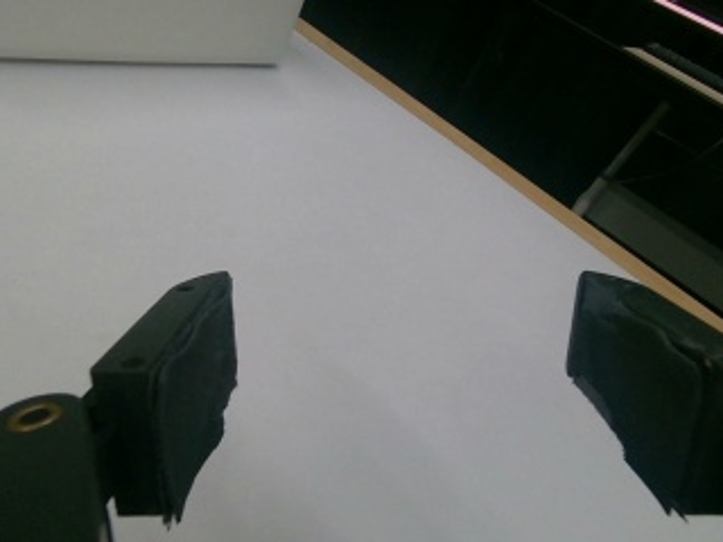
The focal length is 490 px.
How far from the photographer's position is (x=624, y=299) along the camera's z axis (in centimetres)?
9.0

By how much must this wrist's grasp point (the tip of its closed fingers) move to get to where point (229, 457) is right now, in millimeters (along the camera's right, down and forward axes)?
(-52, 54, 51)

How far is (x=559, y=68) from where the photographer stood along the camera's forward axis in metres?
1.865

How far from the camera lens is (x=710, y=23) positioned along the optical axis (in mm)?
1328

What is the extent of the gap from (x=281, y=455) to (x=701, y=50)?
1.675 meters

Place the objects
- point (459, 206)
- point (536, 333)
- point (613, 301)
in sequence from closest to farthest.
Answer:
point (613, 301)
point (536, 333)
point (459, 206)

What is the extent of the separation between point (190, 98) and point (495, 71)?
4.730 feet

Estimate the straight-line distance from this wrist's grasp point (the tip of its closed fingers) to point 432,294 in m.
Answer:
0.165

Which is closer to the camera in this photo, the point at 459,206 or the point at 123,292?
the point at 123,292

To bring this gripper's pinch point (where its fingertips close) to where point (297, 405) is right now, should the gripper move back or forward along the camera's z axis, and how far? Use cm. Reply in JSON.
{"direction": "forward", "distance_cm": 7.6}

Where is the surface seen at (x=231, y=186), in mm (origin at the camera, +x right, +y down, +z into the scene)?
(-73, -48, 277)

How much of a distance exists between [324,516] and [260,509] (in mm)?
21

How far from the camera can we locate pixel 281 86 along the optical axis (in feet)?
1.317

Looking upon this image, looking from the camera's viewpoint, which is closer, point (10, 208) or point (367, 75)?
point (10, 208)

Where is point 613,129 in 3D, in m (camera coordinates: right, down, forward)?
(0.943, -0.529, 1.836)

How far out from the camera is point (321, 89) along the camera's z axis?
0.431m

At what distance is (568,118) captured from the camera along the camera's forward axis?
6.313ft

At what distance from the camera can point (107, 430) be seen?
0.064 meters

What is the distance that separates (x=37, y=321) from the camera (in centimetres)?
17.2

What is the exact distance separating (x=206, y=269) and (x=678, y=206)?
1895mm

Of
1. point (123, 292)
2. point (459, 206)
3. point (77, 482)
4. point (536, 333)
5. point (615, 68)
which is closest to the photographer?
point (77, 482)

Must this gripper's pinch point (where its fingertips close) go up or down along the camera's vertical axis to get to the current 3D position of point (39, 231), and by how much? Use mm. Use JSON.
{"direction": "up", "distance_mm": 25}

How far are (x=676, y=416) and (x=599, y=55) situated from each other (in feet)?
3.722

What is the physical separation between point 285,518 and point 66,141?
0.706 feet

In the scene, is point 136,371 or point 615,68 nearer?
point 136,371

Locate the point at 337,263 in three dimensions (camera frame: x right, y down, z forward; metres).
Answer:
(-0.013, -0.004, 0.262)

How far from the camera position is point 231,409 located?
0.580 feet
